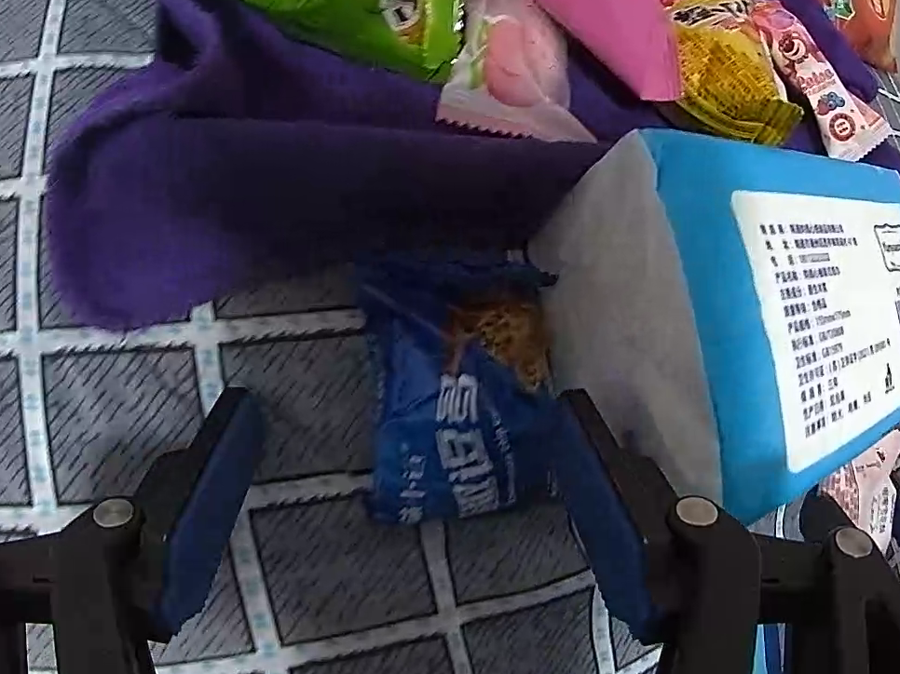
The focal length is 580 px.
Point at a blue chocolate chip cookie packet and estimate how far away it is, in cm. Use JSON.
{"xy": [465, 411], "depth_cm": 11.7}
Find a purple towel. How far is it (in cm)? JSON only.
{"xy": [253, 155], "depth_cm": 10.5}
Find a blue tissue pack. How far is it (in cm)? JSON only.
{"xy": [744, 310], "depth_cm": 10.1}
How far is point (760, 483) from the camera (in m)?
0.090
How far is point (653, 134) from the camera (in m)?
0.112
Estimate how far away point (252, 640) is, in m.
0.100
